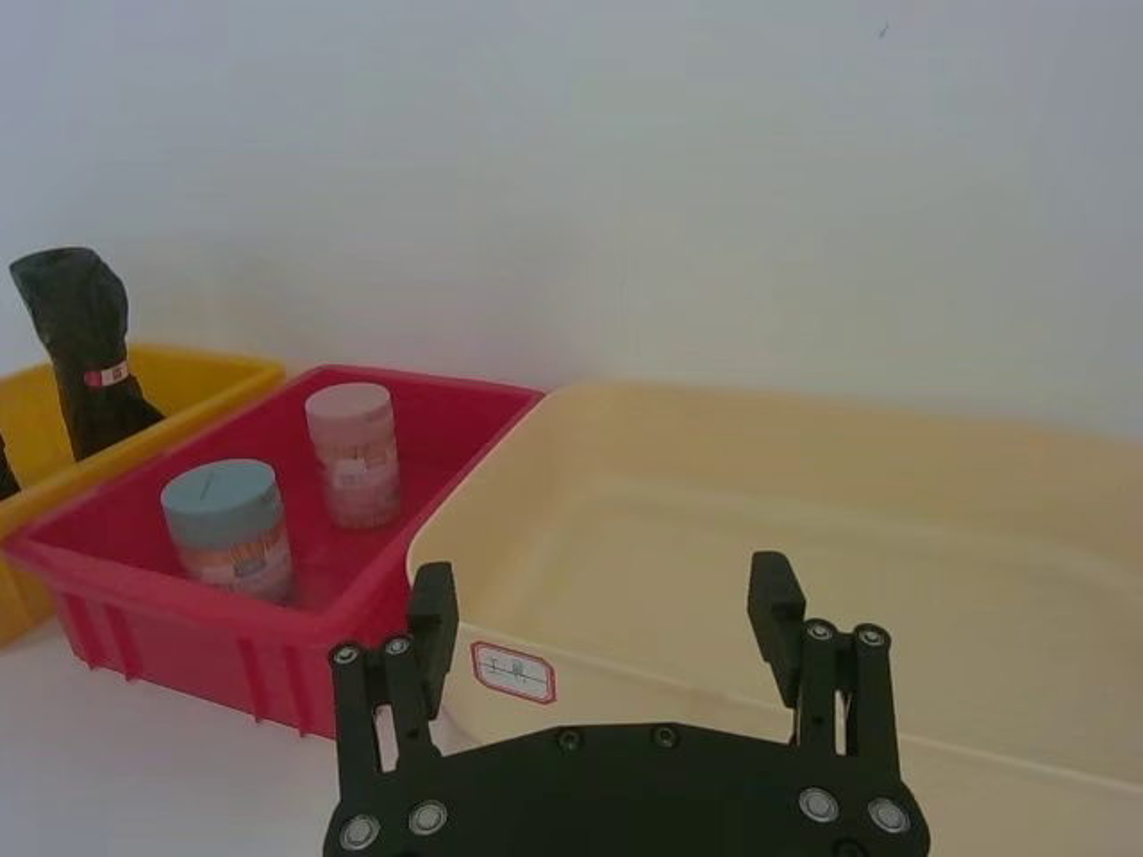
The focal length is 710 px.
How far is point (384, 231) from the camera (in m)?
0.465
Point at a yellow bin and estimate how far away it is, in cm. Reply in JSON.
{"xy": [191, 384], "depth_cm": 52.9}
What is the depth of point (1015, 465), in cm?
39.9
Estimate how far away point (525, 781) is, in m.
0.105
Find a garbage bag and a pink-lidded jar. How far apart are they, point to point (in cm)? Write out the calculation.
Garbage bag: at (74, 295), depth ≈ 40.1 cm
Pink-lidded jar: at (347, 415), depth ≈ 40.2 cm
Gap in the image plane ≈ 17.3 cm
Depth gap = 40.2 - 40.1 = 0.1 cm
Straight-line distance = √(gap in the image plane² + depth gap²) = √(17.3² + 0.1²) = 17.3 cm
